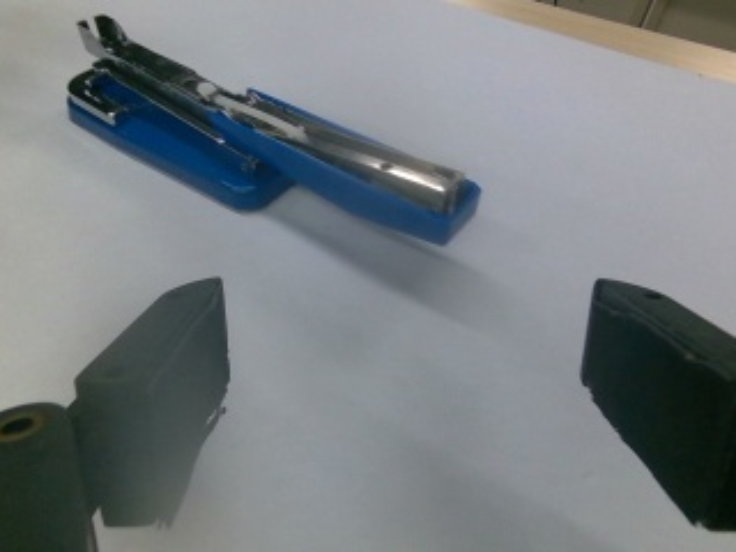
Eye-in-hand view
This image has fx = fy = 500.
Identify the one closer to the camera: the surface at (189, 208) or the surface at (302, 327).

the surface at (302, 327)

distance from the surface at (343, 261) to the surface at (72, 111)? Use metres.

0.163 m

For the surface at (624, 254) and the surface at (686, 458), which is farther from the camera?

the surface at (624, 254)

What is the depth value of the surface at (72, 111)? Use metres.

0.243 m

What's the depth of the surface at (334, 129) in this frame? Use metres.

0.192 m

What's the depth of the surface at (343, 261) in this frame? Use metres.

0.193 m

